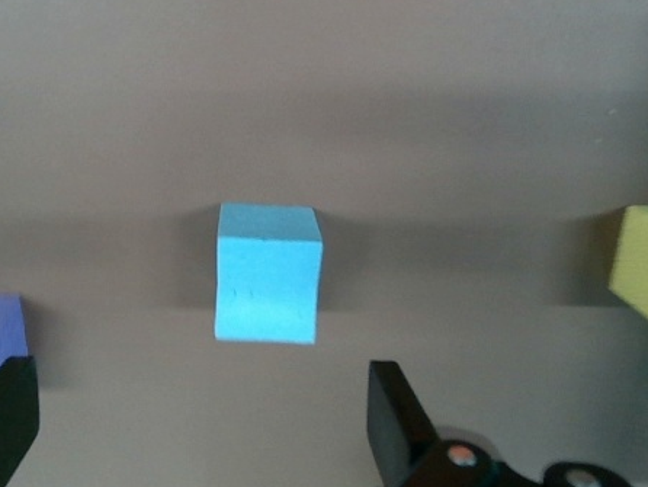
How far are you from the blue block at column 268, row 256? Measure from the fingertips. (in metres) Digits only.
0.147

